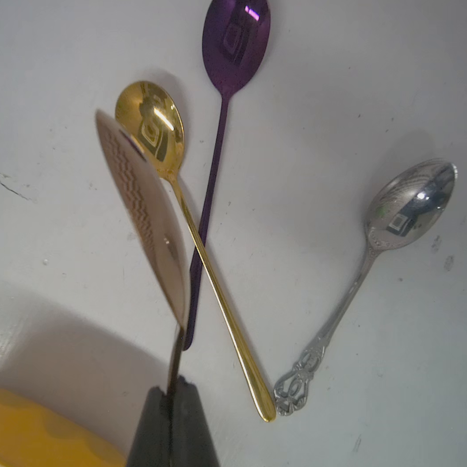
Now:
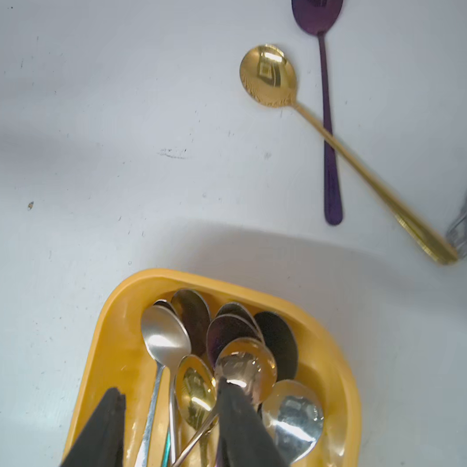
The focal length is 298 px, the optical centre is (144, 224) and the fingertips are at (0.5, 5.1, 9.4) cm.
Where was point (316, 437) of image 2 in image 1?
out of view
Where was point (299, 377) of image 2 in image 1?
out of view
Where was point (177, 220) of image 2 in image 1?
[3, 285]
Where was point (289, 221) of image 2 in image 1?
[138, 328]
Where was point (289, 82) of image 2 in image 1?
[175, 159]
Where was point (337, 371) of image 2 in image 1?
out of view
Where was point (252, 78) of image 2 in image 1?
[130, 134]
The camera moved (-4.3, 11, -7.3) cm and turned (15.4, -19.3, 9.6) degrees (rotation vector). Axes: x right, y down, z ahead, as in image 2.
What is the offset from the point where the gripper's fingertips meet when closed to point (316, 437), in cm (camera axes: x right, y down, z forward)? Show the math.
Match in image 1: out of view, so can't triangulate
Depth by eye ≈ 15.5 cm
Right of the camera ≈ 8.9 cm
Down from the camera ≈ 10.3 cm
Offset = (right, down, depth) − fingertips = (8.9, 10.3, 15.5) − (0.5, 5.1, 9.4) = (8.4, 5.2, 6.1) cm
Between the fingers? no
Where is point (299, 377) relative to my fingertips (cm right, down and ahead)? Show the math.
Match in image 1: out of view, so can't triangulate
Depth by eye ≈ 19.0 cm
Right of the camera ≈ 9.8 cm
Down from the camera ≈ 9.1 cm
Offset = (right, down, depth) − fingertips = (9.8, 9.1, 19.0) − (0.5, 5.1, 9.4) = (9.3, 4.0, 9.6) cm
Between the fingers? no
